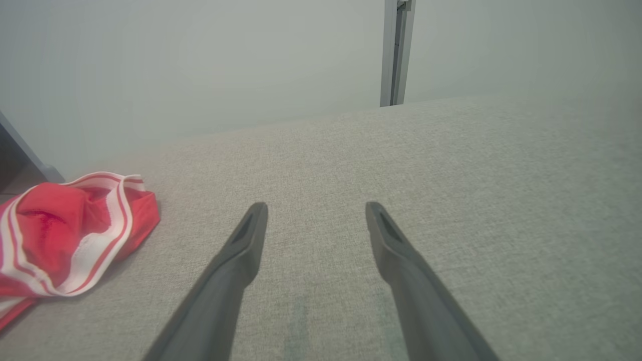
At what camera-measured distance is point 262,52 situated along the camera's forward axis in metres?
0.558

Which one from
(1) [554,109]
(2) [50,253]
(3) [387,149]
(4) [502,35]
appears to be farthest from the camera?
(4) [502,35]

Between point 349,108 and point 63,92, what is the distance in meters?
0.678

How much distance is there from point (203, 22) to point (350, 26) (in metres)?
0.314

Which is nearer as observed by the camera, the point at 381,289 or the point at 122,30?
the point at 381,289

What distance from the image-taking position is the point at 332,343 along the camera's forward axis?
12.3 centimetres

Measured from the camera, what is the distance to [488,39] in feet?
1.978

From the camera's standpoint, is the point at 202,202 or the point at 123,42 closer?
the point at 202,202

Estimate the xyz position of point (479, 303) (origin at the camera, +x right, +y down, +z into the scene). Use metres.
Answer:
(0.084, 0.069, 0.130)

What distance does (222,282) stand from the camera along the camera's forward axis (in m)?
0.066

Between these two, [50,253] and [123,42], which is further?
[123,42]

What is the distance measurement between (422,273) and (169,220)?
0.693 ft

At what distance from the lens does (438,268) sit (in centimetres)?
14.6

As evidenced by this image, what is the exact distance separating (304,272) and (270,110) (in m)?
0.550

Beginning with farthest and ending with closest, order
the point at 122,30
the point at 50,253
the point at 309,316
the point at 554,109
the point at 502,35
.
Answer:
1. the point at 502,35
2. the point at 122,30
3. the point at 554,109
4. the point at 50,253
5. the point at 309,316

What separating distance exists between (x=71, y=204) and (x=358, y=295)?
0.679ft

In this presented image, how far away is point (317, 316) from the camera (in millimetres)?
133

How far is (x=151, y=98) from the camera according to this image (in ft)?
1.905

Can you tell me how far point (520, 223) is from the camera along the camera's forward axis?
0.164 metres

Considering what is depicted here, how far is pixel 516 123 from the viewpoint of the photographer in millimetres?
275

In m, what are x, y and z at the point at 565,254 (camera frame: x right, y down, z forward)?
(0.148, 0.049, 0.144)

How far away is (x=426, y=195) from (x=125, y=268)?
0.229 metres

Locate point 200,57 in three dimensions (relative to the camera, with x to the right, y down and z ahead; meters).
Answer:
(-0.267, -0.261, 0.545)
